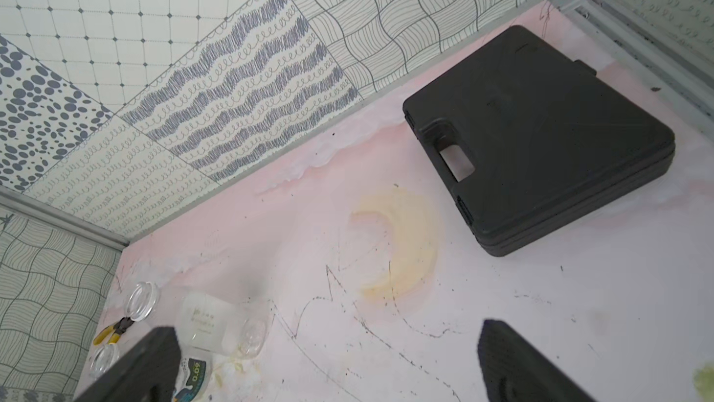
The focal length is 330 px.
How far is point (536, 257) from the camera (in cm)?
35.0
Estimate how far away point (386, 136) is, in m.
0.568
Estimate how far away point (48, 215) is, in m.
0.832
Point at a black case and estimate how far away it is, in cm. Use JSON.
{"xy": [559, 142], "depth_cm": 33.3}
